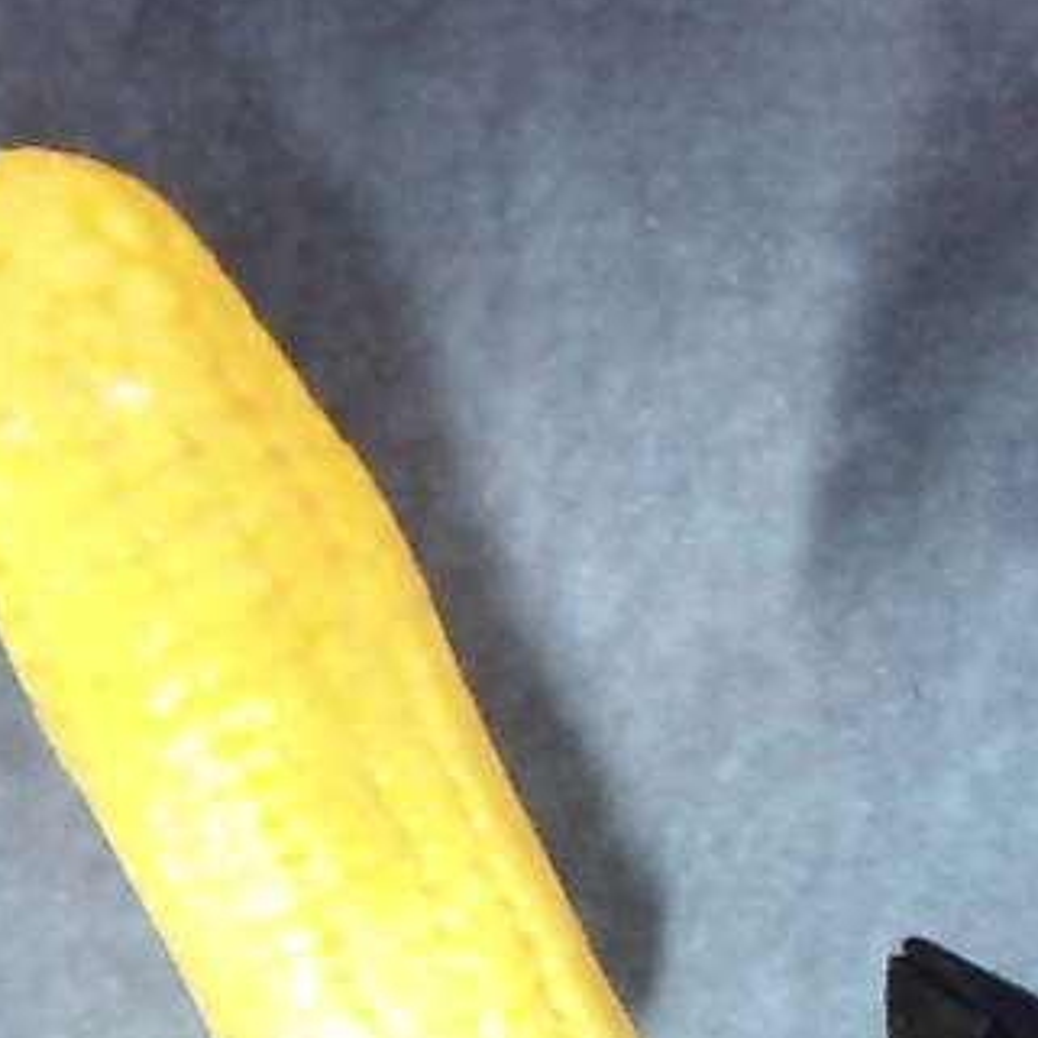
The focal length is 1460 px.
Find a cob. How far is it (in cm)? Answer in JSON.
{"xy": [292, 894], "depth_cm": 13.5}
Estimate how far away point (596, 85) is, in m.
0.152
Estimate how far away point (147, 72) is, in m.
0.145
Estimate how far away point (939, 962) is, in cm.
12.6
